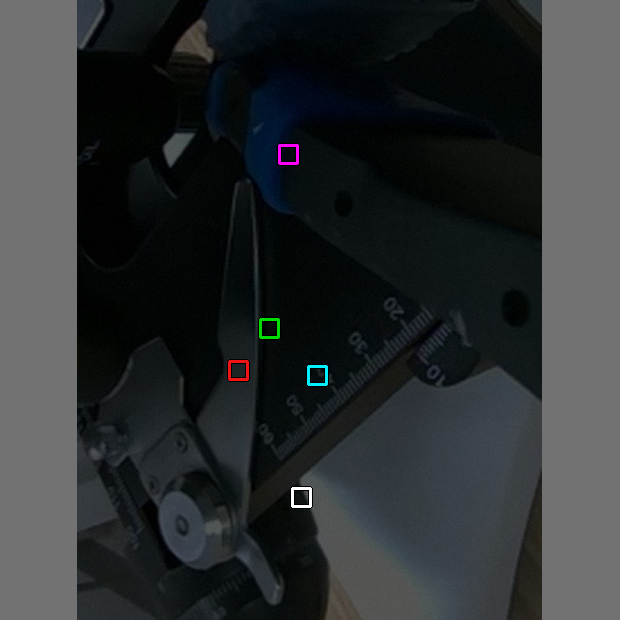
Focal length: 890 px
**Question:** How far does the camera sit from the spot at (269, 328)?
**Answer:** The camera is 0.168 m from the spot at (269, 328).

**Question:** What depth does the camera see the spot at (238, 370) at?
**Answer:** It's about 0.174 m away.

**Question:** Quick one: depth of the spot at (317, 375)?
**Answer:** Roughly 0.163 m from the viewpoint.

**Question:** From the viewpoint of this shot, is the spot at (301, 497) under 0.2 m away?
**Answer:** No.

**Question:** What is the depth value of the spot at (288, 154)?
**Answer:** Maybe 0.105 m.

